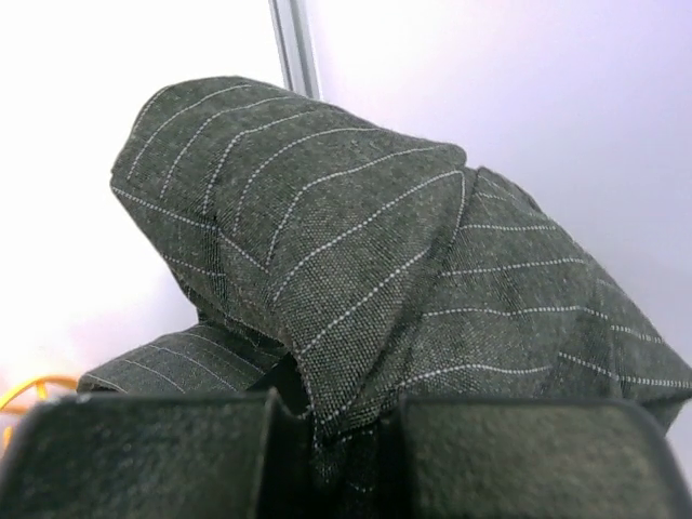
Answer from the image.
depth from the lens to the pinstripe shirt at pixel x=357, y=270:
0.087 meters
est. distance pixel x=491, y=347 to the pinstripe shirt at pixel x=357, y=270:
0.032 meters
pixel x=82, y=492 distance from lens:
0.030 meters
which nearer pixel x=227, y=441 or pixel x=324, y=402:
Pixel x=227, y=441
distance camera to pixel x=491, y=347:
0.087 meters
